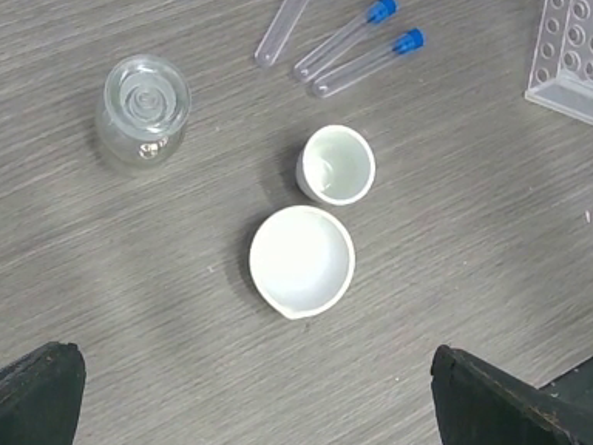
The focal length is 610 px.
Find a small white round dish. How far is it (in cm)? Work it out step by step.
Pixel: (301, 257)
Endpoints: (264, 298), (339, 222)
Size in the image = sqrt((339 - 264)^2 + (298 - 222)^2) = 107 px
Real size ≈ 6.5 cm
Distance = focal length * real size / size in the image = 610 * 6.5 / 107 = 37.1 cm
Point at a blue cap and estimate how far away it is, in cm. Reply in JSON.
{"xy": [383, 8], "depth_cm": 38.7}
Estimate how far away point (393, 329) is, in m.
0.401
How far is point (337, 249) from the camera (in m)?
0.370
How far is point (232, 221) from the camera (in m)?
0.371
